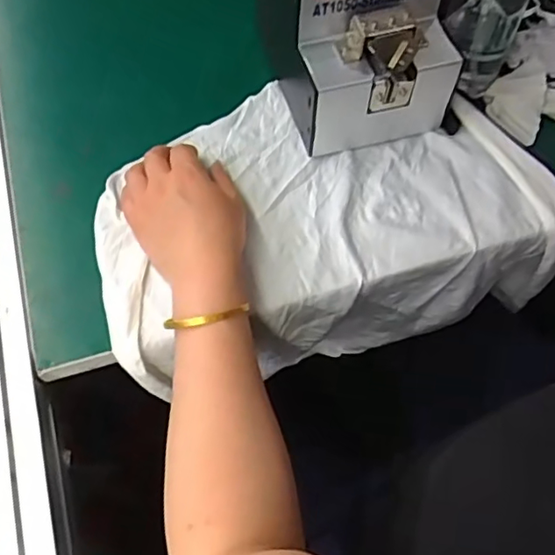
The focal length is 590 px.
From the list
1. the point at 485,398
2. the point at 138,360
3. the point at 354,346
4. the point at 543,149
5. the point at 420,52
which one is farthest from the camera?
the point at 485,398

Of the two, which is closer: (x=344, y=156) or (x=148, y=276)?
(x=148, y=276)

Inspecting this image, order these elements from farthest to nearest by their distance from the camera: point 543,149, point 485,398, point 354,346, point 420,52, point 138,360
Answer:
point 485,398 → point 354,346 → point 543,149 → point 420,52 → point 138,360

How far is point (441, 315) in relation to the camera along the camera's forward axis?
1.917 ft

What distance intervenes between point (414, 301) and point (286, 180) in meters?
0.161

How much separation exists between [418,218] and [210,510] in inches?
11.72

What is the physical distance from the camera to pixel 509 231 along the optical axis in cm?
50.1

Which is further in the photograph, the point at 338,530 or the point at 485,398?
the point at 485,398

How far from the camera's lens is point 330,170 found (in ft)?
1.741

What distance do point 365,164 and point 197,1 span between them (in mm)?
359

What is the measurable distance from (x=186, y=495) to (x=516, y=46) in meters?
0.519

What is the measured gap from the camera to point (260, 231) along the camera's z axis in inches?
19.22

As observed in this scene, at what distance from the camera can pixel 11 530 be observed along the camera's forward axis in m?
0.382

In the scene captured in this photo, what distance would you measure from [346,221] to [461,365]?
0.560 metres

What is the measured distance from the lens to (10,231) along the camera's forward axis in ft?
1.609

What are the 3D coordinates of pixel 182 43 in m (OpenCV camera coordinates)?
(-0.127, -0.310, 0.787)

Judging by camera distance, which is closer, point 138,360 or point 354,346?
point 138,360

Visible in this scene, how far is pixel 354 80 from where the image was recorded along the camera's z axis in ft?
1.574

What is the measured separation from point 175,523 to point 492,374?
2.498 feet

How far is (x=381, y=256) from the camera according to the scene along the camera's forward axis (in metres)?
0.487

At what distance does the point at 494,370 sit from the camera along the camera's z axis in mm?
974

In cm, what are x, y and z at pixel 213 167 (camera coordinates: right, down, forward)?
(-5.6, -9.5, 51.3)

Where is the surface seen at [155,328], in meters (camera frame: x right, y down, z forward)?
(-0.094, 0.039, 0.447)
